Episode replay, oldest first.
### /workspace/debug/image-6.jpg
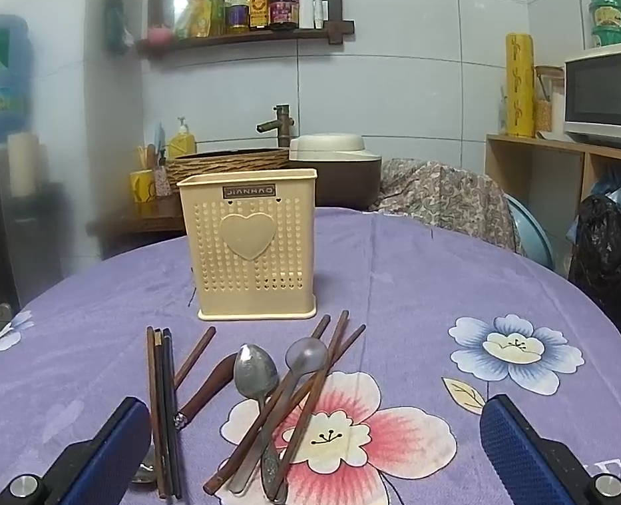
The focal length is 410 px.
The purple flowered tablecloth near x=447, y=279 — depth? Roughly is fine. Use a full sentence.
Measured from the camera, the purple flowered tablecloth near x=447, y=279 is 0.53 metres away.
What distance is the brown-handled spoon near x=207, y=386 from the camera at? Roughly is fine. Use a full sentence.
The brown-handled spoon near x=207, y=386 lies at roughly 0.31 metres from the camera.
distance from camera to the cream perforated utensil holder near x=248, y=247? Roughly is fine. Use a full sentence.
The cream perforated utensil holder near x=248, y=247 appears at a camera distance of 0.42 metres.
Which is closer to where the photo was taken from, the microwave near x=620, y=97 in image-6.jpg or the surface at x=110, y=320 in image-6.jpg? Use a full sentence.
When the microwave near x=620, y=97 in image-6.jpg and the surface at x=110, y=320 in image-6.jpg are compared by distance to the camera, the closer is the surface at x=110, y=320 in image-6.jpg.
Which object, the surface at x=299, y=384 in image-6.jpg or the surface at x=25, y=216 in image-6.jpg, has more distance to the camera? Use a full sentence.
Seen from the camera, of the surface at x=299, y=384 in image-6.jpg and the surface at x=25, y=216 in image-6.jpg the further one is the surface at x=25, y=216 in image-6.jpg.
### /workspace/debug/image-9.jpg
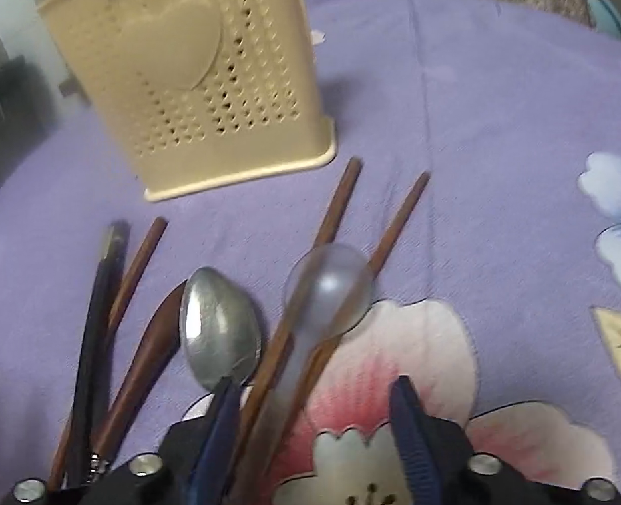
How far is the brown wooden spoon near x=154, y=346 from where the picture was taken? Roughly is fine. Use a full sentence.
The depth of the brown wooden spoon near x=154, y=346 is 0.17 metres.
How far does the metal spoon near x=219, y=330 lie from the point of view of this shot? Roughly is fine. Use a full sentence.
The estimated depth of the metal spoon near x=219, y=330 from the camera is 0.16 metres.
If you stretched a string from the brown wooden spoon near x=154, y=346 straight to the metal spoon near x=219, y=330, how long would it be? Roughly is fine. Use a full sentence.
The distance of the brown wooden spoon near x=154, y=346 from the metal spoon near x=219, y=330 is about 0.04 metres.
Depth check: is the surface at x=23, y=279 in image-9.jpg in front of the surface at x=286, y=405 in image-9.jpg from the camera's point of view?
no
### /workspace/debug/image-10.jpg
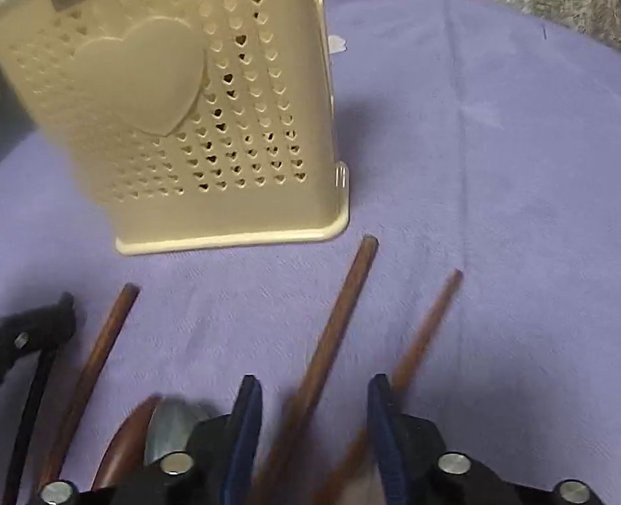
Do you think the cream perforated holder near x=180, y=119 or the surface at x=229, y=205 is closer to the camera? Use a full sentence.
Measured from the camera, the closer of the cream perforated holder near x=180, y=119 and the surface at x=229, y=205 is the cream perforated holder near x=180, y=119.
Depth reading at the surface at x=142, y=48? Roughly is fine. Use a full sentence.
In this image, the depth of the surface at x=142, y=48 is roughly 0.12 metres.
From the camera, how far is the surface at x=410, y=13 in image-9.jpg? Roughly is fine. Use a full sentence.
From where the picture was taken, the surface at x=410, y=13 in image-9.jpg is about 0.42 metres away.
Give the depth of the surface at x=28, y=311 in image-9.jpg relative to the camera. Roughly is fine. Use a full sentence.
The distance between the camera and the surface at x=28, y=311 in image-9.jpg comes out to 0.22 metres.
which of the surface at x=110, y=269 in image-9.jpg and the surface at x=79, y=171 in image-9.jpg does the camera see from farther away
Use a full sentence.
Comparing the surface at x=79, y=171 in image-9.jpg and the surface at x=110, y=269 in image-9.jpg, the more distant object is the surface at x=79, y=171 in image-9.jpg.
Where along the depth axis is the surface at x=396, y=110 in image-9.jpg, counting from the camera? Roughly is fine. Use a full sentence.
In camera coordinates, the surface at x=396, y=110 in image-9.jpg has a depth of 0.27 metres.
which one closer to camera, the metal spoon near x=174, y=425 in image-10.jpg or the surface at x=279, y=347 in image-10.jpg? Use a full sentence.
Of the surface at x=279, y=347 in image-10.jpg and the metal spoon near x=174, y=425 in image-10.jpg, the one nearer the lens is the metal spoon near x=174, y=425 in image-10.jpg.
